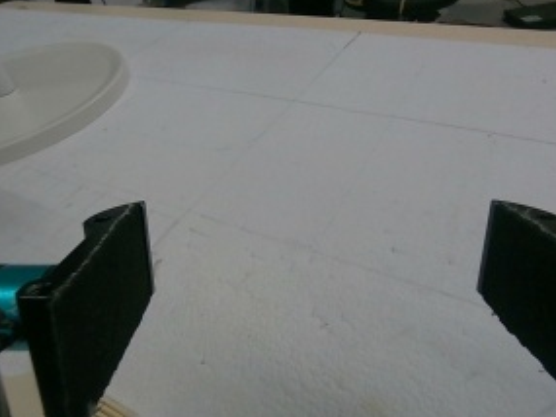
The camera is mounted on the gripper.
* **range to the spot at pixel (537, 355) (m):** 0.08
* **farther from camera (the spot at pixel (535, 178) vs the spot at pixel (529, 306)):** spot at pixel (535, 178)
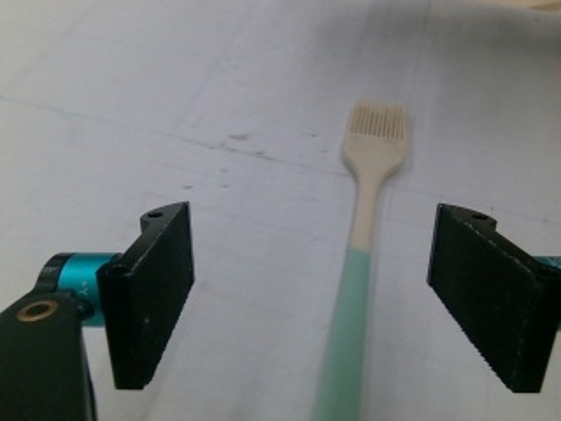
* **range to the spot at pixel (458, 104) (m):** 0.23
* **farther from camera (the spot at pixel (127, 41) vs the spot at pixel (461, 92)):** spot at pixel (127, 41)
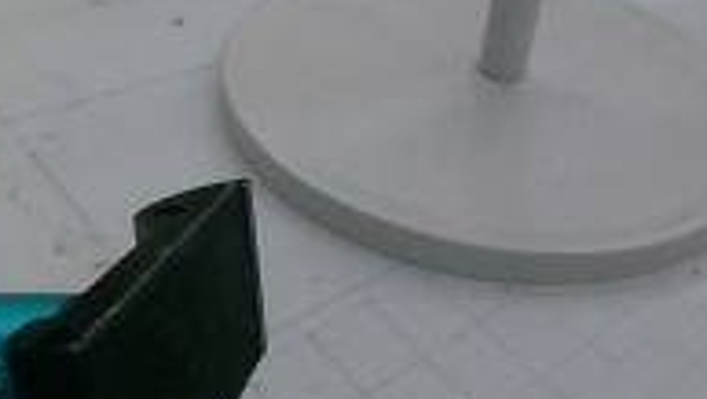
* **range to the spot at pixel (133, 60) (m):** 0.32
* **farther from camera (the spot at pixel (562, 42) vs the spot at pixel (31, 254)):** spot at pixel (562, 42)
